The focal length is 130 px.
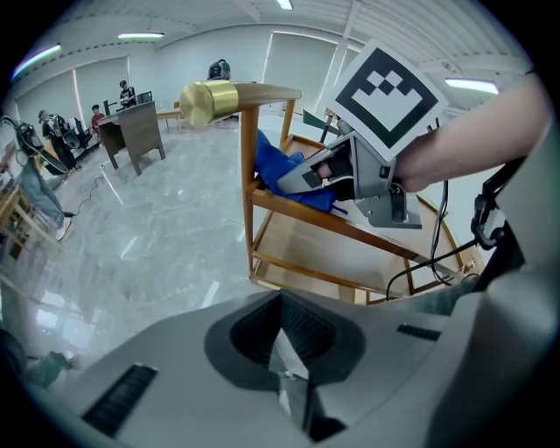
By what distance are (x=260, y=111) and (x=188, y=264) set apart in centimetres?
350.0

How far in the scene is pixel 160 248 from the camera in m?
0.694

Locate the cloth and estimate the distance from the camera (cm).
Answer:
[275,171], 17.2 cm

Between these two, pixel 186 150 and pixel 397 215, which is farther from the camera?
pixel 186 150

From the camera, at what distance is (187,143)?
1670mm

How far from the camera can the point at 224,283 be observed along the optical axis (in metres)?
0.661

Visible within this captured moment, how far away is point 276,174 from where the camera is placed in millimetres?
174

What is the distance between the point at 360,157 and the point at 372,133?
0.021 meters

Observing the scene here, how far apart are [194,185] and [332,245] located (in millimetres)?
1267

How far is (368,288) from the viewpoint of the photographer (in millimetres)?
341

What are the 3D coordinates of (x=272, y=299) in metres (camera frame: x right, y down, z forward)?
(-0.005, 0.057, 0.093)

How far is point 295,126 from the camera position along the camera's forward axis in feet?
3.238

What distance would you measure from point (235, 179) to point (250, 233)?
1115 millimetres

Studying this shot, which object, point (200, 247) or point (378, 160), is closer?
point (378, 160)

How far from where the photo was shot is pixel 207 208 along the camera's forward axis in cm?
95.8

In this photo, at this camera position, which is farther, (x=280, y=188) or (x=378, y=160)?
(x=280, y=188)

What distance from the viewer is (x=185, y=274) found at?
2.102 feet

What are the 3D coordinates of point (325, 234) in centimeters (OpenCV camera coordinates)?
(15.7, 3.1, 43.6)
